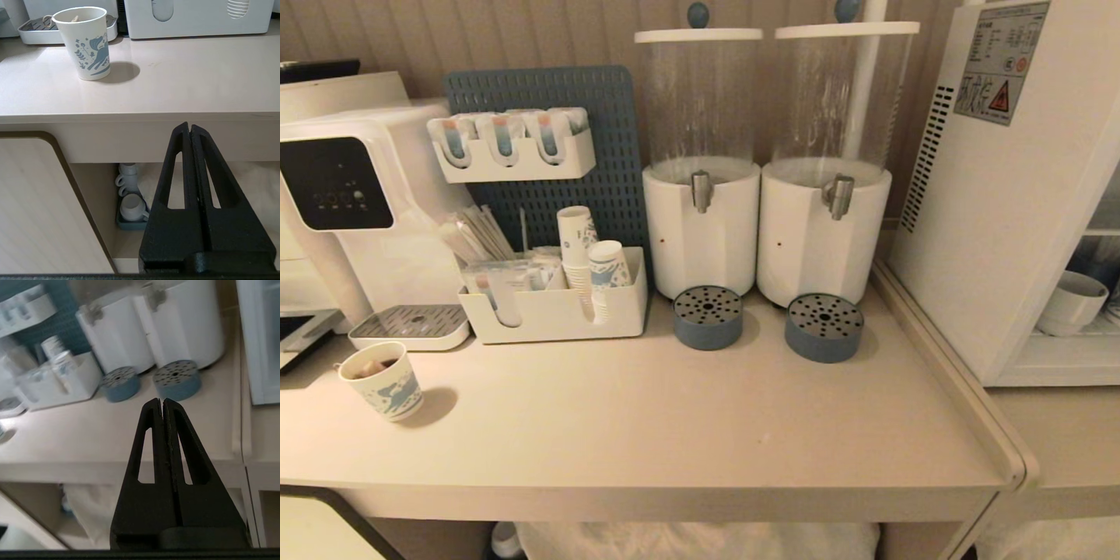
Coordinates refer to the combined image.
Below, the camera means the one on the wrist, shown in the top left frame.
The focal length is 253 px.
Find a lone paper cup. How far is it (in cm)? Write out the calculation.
Pixel: (86, 42)
Edges: (68, 51), (106, 32)
Size in pixels = √((106 − 68)² + (51 − 32)²) = 42 px
Physical size ≈ 6.2 cm
Depth = focal length × physical size ÷ size in pixels = 253 × 6.2 ÷ 42 = 37.3 cm
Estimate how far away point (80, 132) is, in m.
0.37
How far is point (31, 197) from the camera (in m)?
0.46
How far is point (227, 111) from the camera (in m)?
0.33
